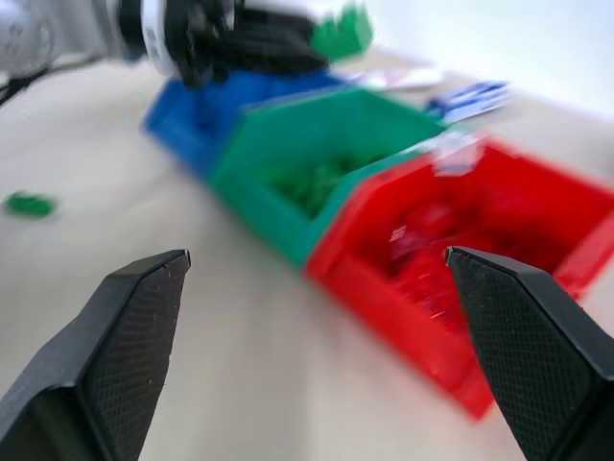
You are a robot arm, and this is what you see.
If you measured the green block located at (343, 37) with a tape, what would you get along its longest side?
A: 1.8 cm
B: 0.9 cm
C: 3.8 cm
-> C
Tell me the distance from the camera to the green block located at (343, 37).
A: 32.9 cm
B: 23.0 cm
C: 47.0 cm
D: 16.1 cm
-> B
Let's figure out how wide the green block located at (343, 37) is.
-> 2.2 cm.
